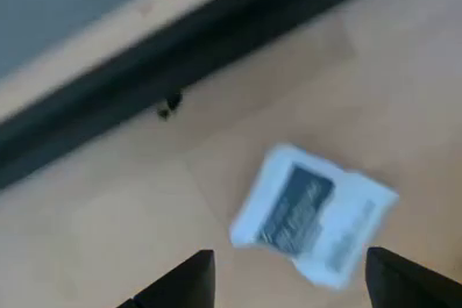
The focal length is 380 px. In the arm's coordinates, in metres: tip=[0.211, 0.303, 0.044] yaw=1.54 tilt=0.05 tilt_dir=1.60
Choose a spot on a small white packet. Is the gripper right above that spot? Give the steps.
Small white packet: at (311, 215)
Spot straight below the gripper: (274, 209)
Error right in the image ≈ 0.015 m
Error up in the image ≈ -0.004 m
Image right, in the arm's axes = (cos(yaw), sin(yaw)) = (cos(1.54), sin(1.54)) = (0.031, 1.000)
Image up, in the arm's axes = (-sin(yaw), cos(yaw)) = (-1.000, 0.031)
Move = error right × image right + error up × image up = 0.015 × (0.031, 1.000) + (-0.004) × (-1.000, 0.031) = (0.004, 0.015) m
New position = tip + move = (0.211, 0.303) + (0.004, 0.015) = (0.215, 0.318) m
Length of the move = √(0.004² + 0.015²) = 0.016 m
Lined up (within 0.02 m)? 0.016 < 0.02, so yes
